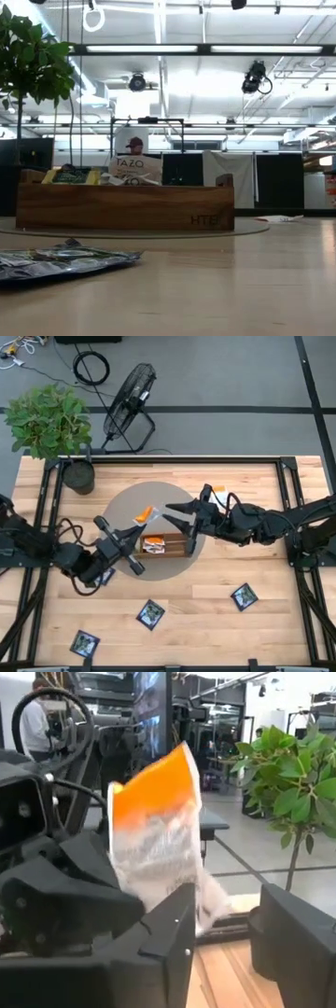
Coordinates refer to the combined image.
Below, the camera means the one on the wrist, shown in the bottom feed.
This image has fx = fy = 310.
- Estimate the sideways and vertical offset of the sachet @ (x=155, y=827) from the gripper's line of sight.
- 3.0 cm to the left / 1.7 cm up.
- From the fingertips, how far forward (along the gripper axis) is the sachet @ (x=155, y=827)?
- 2.7 cm.
